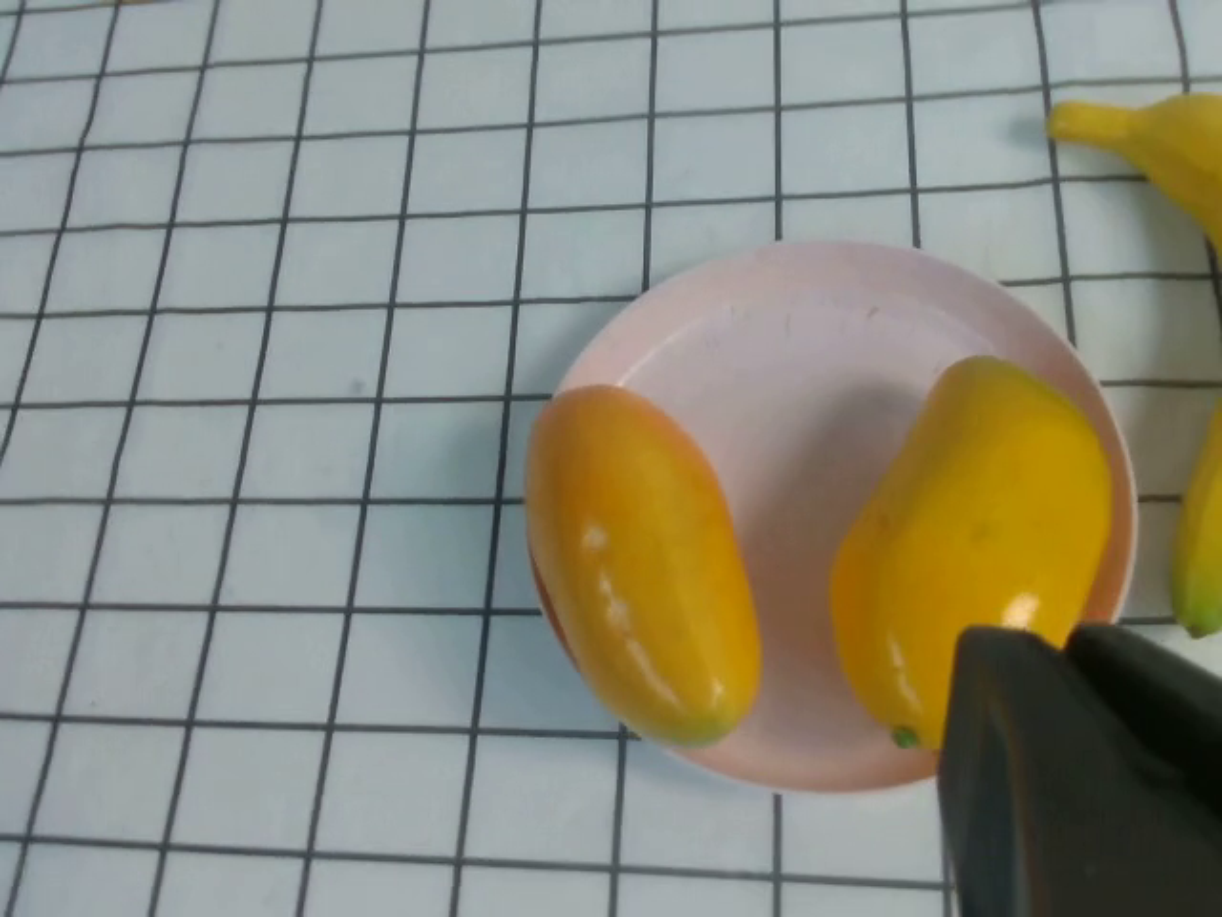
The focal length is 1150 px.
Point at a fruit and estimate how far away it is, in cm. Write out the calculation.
Position in the image: (982, 526)
Edges: (878, 720), (1066, 400)
Span in pixels = sqrt((1066 - 878)**2 + (720 - 400)**2) = 371 px
Physical span ~ 10.6 cm
Depth = focal length * physical span / span in pixels = 1150 * 10.6 / 371 = 32.9 cm
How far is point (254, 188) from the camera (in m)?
0.468
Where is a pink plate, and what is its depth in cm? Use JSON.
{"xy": [795, 358], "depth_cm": 39.9}
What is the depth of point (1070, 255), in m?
0.400
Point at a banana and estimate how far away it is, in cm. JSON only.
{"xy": [1169, 138], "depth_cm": 38.2}
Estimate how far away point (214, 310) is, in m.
0.448
